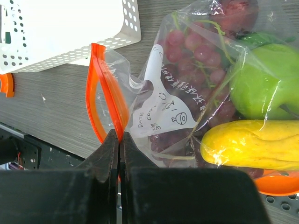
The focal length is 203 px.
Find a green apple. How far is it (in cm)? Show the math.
Position in the image: (272, 84)
Opposite edges: (274, 43), (274, 119)
Apparent size = 119 − 43 = 76 px
Actual size ≈ 7.7 cm
Depth = focal length × actual size / apparent size = 203 × 7.7 / 76 = 20.6 cm
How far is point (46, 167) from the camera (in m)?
0.48
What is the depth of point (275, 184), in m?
0.23
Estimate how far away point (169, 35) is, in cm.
24.4
